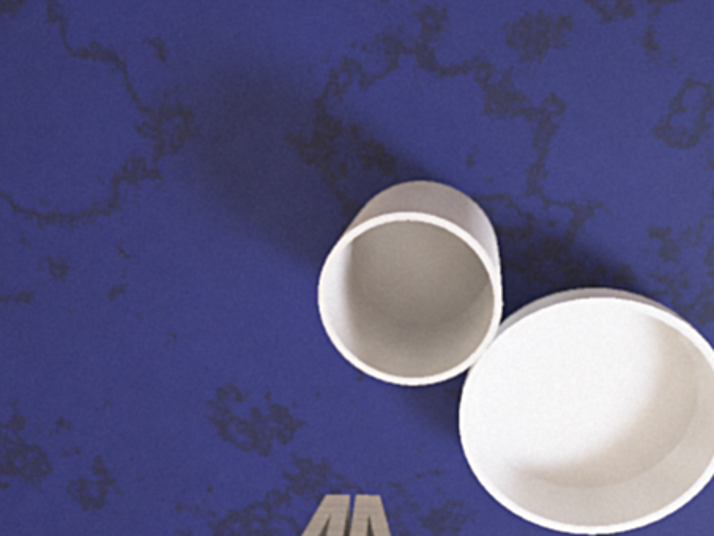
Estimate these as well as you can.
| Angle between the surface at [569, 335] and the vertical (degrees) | 90 |
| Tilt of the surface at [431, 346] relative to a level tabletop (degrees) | 90 |
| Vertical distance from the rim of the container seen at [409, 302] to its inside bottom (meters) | 0.049 |
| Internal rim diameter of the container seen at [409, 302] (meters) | 0.057 |
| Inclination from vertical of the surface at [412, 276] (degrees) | 90 |
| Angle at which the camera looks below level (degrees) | 69 |
